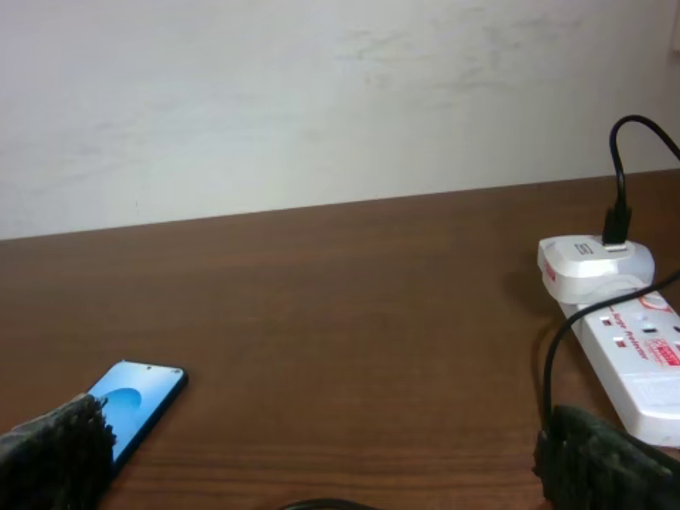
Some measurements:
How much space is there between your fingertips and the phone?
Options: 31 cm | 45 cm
31 cm

